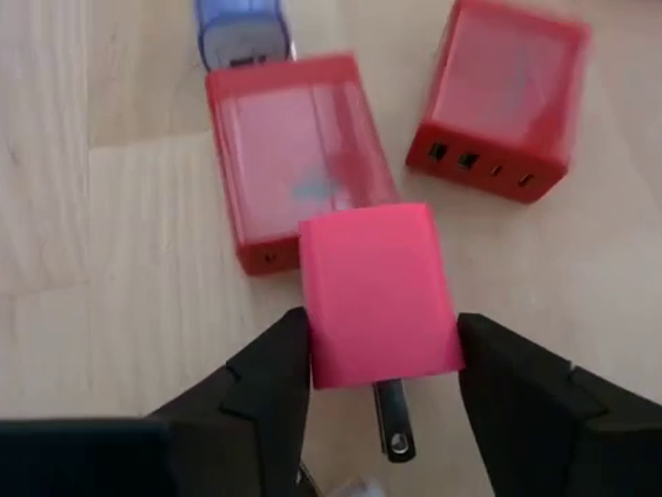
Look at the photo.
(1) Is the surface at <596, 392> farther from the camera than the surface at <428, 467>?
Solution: No
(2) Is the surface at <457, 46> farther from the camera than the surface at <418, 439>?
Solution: Yes
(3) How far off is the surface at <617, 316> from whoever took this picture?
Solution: ~14 cm
